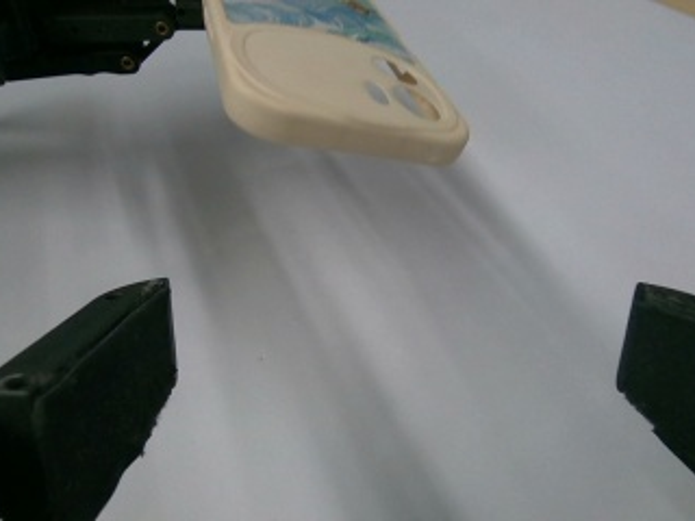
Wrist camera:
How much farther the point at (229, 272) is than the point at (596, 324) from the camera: 46 mm.
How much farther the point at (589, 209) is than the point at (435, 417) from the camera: 49 mm.
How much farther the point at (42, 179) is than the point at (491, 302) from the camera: 106 mm.
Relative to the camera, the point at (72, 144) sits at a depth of 335 mm.
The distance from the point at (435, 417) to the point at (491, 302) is 58 mm.
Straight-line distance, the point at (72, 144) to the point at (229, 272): 187 mm.
